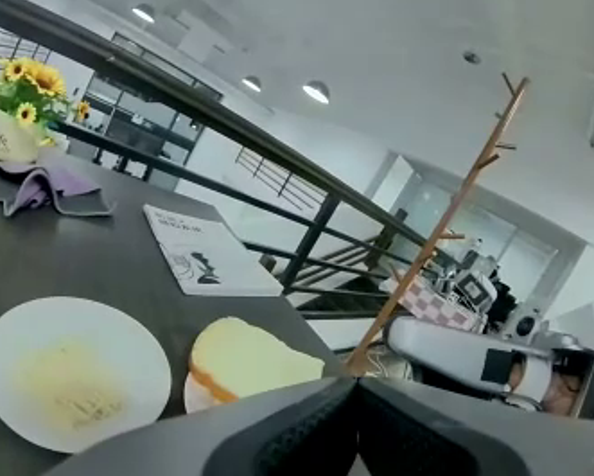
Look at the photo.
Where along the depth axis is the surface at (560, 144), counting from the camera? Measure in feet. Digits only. 8.0
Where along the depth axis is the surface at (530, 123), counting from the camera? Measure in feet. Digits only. 8.7
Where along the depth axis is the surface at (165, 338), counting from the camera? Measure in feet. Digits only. 0.9
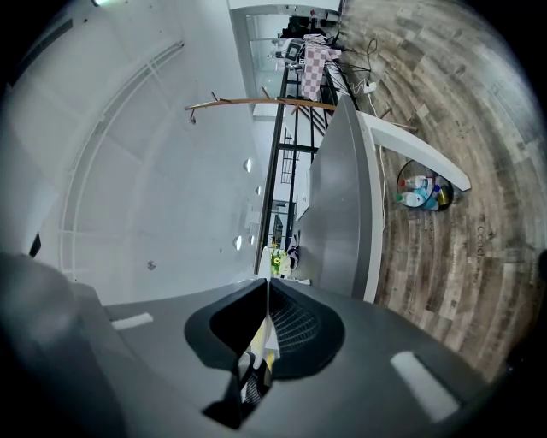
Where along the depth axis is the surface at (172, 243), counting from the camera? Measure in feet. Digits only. 8.8
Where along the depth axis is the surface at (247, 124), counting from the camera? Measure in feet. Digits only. 13.5
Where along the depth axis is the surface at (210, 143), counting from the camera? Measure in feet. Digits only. 11.1
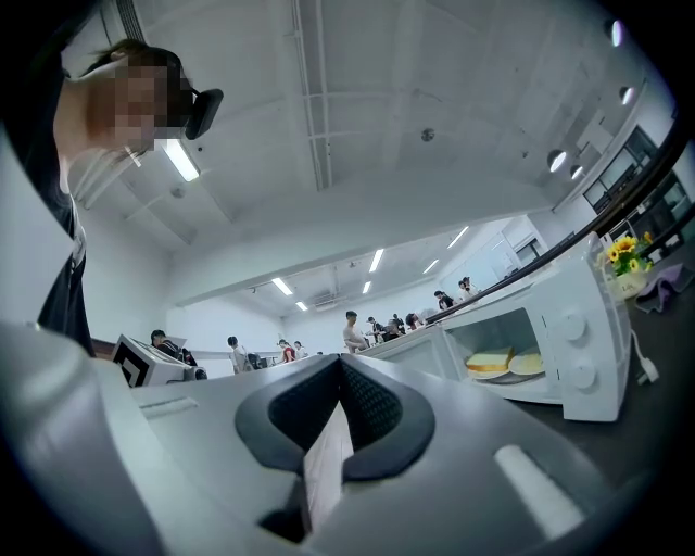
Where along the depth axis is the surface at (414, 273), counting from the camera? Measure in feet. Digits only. 18.0
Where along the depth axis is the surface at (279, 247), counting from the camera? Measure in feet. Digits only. 7.2
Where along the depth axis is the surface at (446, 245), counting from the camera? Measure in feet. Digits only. 15.5
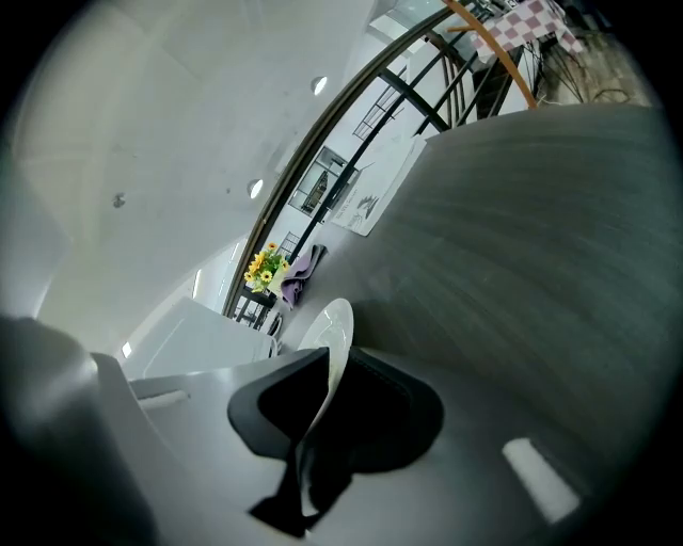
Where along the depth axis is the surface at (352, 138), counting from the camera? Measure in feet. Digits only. 15.5
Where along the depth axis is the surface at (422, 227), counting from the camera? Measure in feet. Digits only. 0.4
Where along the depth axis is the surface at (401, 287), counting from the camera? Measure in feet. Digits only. 0.4
